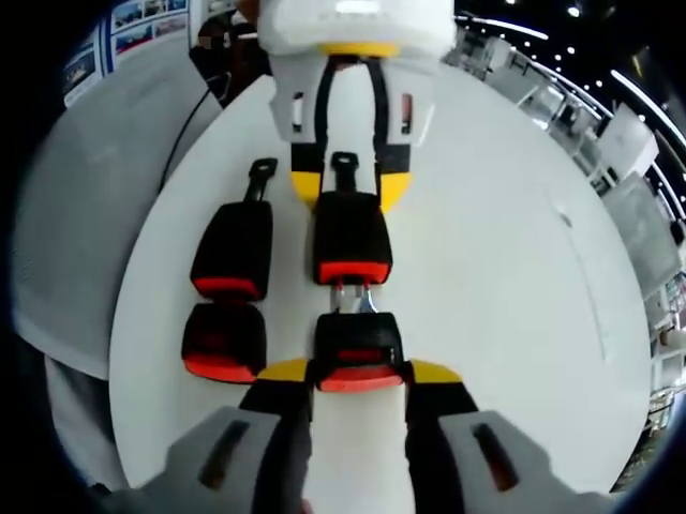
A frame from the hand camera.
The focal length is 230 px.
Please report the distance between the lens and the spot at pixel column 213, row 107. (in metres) 0.278 m.
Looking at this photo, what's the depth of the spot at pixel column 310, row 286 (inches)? 6.2 in.
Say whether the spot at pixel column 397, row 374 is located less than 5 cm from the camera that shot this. No.
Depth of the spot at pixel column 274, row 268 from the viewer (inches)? 6.3 in.
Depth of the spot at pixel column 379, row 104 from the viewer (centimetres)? 11.4 cm.
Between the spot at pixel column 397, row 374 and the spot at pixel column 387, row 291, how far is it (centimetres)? 6.4 cm.
